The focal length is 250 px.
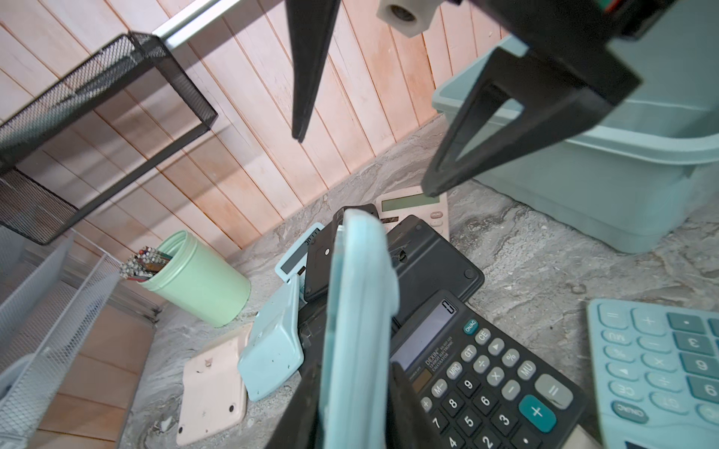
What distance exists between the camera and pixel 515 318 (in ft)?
0.876

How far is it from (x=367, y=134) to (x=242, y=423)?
1.863ft

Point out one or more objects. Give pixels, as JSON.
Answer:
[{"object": "teal calculator", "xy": [362, 279]}]

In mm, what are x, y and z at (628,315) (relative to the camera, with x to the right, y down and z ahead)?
(241, 70, 219)

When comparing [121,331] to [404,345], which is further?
[121,331]

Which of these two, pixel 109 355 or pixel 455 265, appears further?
pixel 109 355

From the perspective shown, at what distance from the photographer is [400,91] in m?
0.587

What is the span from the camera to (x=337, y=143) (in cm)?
60.4

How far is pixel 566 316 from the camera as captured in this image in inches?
9.80

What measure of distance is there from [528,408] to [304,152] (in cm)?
55.7

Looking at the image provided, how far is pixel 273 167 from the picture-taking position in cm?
58.7

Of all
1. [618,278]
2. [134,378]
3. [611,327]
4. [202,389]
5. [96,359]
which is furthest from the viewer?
[134,378]

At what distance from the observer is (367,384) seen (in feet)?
0.199

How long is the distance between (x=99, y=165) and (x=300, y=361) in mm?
525

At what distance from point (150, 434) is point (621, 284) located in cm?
65.3

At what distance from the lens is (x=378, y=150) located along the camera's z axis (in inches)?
25.08

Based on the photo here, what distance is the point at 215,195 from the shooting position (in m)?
0.577

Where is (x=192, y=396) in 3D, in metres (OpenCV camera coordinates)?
(-0.239, 0.233, 0.374)
